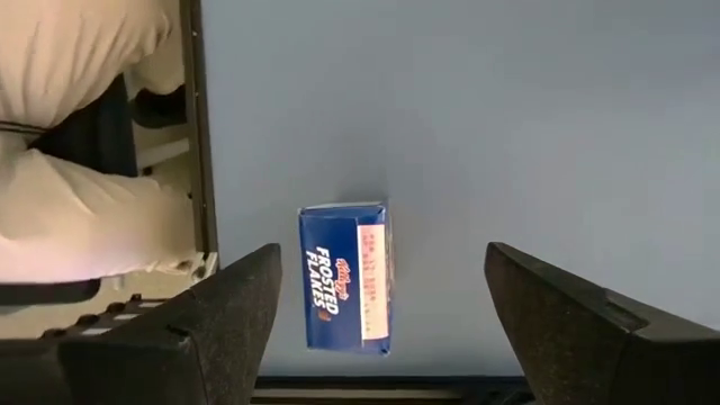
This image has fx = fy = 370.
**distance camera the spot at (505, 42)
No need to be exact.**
11 in

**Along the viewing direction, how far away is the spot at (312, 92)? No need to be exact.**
12 in

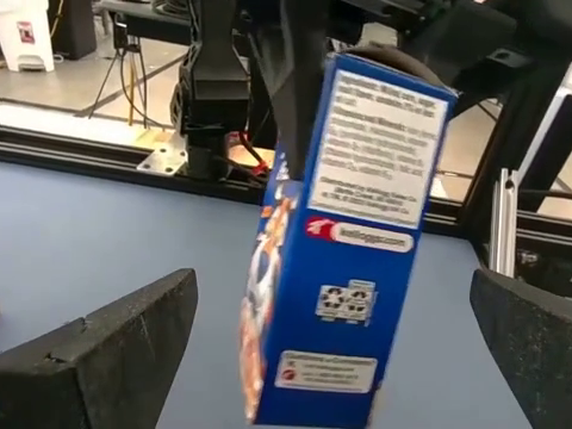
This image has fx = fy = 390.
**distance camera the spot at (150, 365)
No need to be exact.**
3 in

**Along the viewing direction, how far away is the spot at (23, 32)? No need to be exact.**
128 in

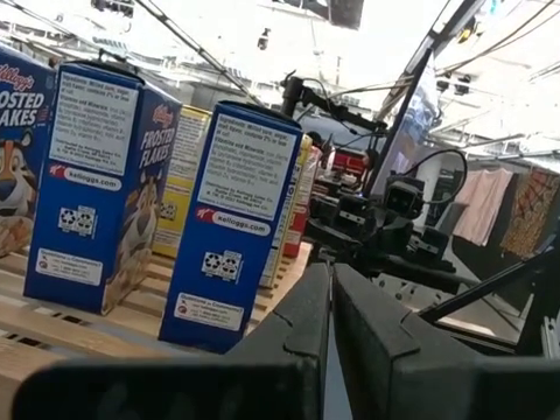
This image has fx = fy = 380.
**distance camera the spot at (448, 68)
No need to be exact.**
167 in

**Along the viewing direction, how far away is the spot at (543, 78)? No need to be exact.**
158 in

